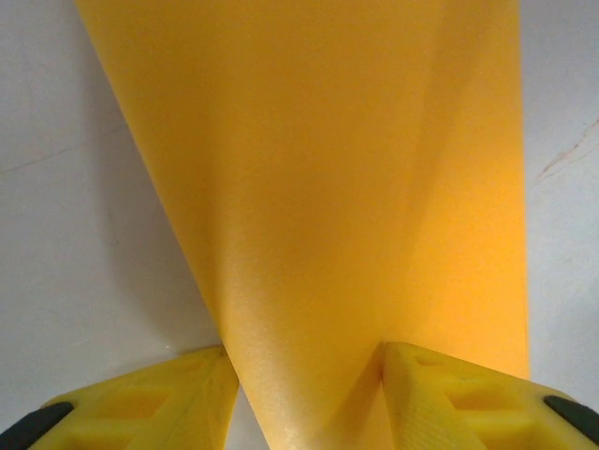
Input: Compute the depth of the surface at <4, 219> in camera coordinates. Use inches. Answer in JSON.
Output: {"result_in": 2.6}
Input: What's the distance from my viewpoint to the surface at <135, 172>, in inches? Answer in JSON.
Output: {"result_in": 2.8}
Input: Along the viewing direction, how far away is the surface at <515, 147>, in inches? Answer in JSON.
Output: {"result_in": 3.8}
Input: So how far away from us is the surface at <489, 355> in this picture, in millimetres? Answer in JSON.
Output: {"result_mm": 116}
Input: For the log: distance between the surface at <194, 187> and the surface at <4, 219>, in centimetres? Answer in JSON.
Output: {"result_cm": 3.5}
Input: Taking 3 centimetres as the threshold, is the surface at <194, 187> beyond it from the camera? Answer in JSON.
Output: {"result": true}
